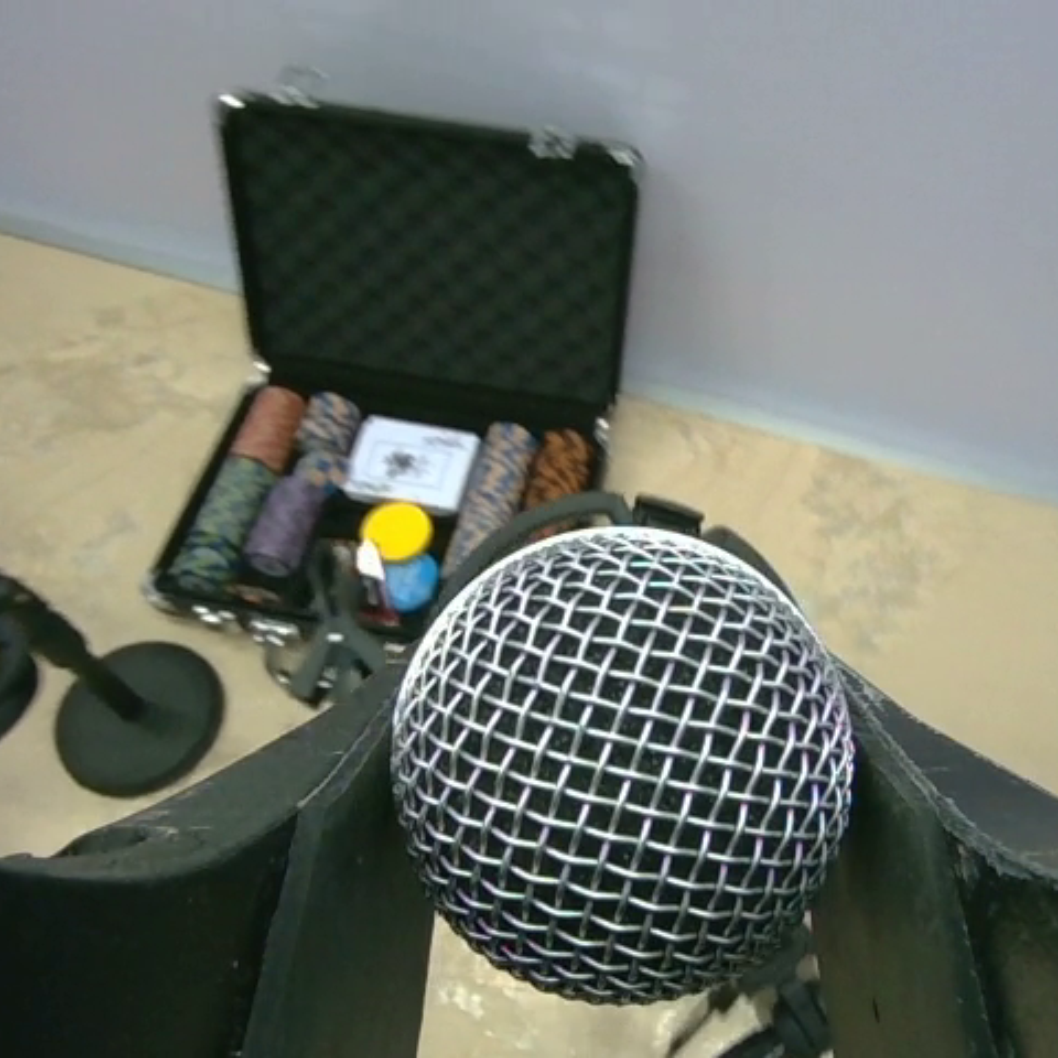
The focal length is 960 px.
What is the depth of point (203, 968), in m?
0.06
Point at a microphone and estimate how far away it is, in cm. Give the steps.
Pixel: (624, 748)
Edge pixels: (591, 531), (654, 1000)
Apparent size = sqrt((654 - 591)**2 + (1000 - 531)**2) = 473 px
Real size ~ 4.8 cm
Depth = focal length * real size / apparent size = 960 * 4.8 / 473 = 9.7 cm
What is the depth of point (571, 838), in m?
0.09
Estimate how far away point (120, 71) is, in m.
0.75
